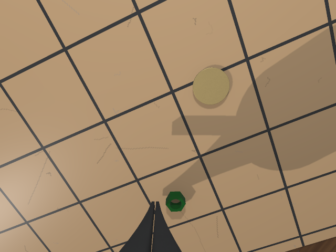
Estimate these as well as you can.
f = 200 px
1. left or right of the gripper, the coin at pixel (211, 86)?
right
